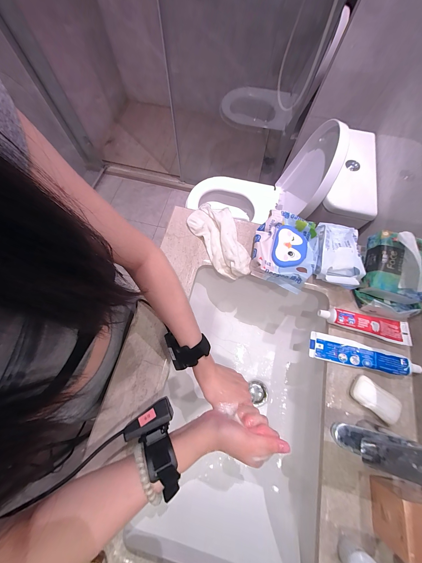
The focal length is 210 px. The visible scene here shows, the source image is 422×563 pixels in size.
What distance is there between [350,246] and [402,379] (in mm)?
284

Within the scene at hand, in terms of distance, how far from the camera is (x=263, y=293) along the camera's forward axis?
0.59m

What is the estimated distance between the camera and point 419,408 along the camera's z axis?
43.5 centimetres

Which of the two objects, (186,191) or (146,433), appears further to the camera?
(186,191)

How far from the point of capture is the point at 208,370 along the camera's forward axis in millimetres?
355

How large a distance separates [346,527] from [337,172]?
81.4 centimetres

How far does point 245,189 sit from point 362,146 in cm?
55.1

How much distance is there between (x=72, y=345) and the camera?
31.9cm

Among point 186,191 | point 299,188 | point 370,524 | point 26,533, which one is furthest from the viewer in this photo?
point 186,191

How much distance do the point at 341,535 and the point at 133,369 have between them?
0.44 metres

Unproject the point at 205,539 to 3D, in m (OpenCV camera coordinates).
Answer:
(-0.013, 0.476, 0.436)

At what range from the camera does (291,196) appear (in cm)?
114.2

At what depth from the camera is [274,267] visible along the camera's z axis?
0.47m

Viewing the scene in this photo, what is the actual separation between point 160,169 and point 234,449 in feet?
6.37

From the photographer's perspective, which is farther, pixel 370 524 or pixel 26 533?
pixel 370 524

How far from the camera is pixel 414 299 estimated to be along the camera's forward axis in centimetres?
45.5

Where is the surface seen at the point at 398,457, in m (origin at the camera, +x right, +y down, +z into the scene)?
(0.233, 0.217, 0.295)

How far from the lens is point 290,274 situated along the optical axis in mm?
452

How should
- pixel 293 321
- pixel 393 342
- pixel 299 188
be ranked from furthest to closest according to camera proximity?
pixel 299 188, pixel 293 321, pixel 393 342

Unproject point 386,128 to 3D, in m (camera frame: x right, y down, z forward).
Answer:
(0.620, -0.551, 0.752)

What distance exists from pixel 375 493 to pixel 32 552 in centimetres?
48.0

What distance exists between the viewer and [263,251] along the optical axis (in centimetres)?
48.1

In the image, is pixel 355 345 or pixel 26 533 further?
pixel 355 345
